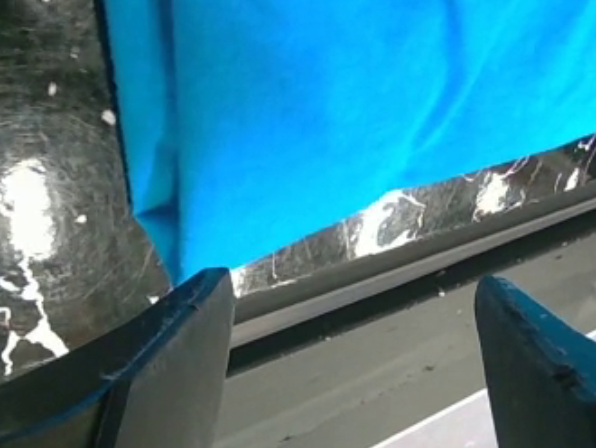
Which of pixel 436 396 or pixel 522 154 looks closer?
pixel 522 154

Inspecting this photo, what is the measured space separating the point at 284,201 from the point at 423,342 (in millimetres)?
181

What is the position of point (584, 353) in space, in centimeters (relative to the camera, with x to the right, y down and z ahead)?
(4.0, 1.8, 9.5)

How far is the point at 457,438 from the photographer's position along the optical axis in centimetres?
47.2

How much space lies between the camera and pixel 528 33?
0.19m

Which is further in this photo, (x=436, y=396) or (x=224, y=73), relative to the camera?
(x=436, y=396)

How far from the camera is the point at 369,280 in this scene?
28.4cm

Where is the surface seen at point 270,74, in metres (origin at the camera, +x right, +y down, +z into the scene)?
(-0.006, -0.032, 0.153)

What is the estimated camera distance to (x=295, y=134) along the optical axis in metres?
0.17

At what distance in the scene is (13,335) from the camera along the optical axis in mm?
195

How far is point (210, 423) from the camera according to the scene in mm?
130

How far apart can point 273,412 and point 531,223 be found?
5.84 inches

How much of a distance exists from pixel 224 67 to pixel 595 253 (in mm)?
305

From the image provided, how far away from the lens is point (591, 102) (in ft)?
0.73

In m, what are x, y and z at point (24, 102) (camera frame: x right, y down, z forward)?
(-0.057, -0.025, 0.151)

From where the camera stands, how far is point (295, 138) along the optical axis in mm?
168

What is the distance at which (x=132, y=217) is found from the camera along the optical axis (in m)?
0.19

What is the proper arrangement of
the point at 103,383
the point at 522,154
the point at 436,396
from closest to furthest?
1. the point at 103,383
2. the point at 522,154
3. the point at 436,396

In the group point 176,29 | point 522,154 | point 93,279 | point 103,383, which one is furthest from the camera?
point 522,154

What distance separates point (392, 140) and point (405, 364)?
175 millimetres

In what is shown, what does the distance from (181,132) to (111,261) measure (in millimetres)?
57

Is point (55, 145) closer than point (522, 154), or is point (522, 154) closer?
point (55, 145)

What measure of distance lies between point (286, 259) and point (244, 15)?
0.11m
